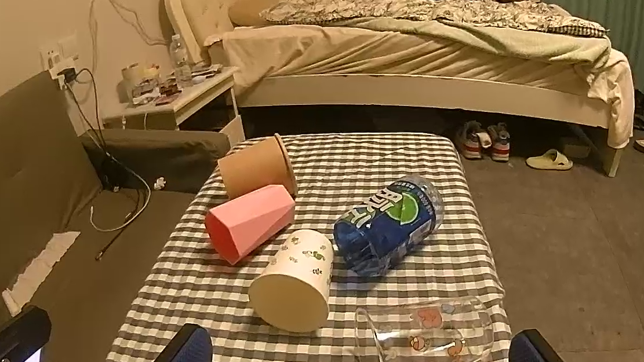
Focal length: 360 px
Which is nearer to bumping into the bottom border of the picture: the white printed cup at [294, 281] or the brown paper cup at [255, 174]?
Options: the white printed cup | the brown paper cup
the white printed cup
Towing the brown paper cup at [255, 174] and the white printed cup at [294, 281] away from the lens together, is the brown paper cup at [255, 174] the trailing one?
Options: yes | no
no
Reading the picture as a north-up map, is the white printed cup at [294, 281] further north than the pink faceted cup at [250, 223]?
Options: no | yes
no
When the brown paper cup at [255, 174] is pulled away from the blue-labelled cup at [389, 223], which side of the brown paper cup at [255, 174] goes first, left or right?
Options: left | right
left
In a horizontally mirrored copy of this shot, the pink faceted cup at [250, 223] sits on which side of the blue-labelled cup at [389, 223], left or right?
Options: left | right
right
